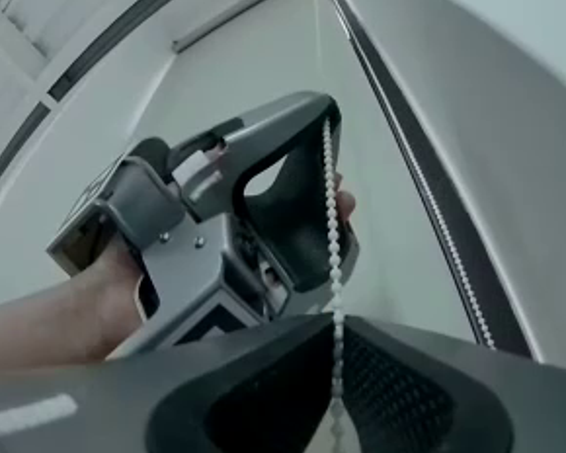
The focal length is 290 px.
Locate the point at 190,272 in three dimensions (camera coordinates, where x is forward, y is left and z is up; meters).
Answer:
(0.126, 0.039, -0.020)

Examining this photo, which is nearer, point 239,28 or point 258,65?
point 258,65

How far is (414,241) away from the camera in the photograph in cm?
28.6

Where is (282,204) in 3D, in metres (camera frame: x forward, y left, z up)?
(0.180, 0.001, 0.013)

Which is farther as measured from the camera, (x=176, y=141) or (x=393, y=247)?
(x=176, y=141)

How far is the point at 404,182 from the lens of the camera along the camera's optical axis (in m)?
0.32

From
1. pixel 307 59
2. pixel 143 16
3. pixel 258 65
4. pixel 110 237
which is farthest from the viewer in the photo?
pixel 143 16

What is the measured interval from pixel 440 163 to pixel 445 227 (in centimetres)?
8.1

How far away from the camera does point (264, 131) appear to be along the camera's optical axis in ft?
0.52

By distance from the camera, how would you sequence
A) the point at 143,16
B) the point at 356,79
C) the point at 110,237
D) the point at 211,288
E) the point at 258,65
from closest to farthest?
the point at 211,288 < the point at 110,237 < the point at 356,79 < the point at 258,65 < the point at 143,16

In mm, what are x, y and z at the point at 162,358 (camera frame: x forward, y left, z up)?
(75, 32, -34)

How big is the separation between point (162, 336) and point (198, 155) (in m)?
0.10

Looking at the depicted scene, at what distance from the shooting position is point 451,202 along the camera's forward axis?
27.0 cm

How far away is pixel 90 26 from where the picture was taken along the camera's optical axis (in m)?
1.20

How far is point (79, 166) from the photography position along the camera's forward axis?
71.1 centimetres

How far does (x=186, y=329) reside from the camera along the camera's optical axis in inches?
4.65

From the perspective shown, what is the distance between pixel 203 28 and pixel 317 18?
707 millimetres

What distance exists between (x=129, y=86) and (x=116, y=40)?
0.81 metres

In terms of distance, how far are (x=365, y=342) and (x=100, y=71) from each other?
1.10 meters

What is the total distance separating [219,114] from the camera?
2.135ft

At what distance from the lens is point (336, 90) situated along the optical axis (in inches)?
18.43

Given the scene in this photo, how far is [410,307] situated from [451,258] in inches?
2.40
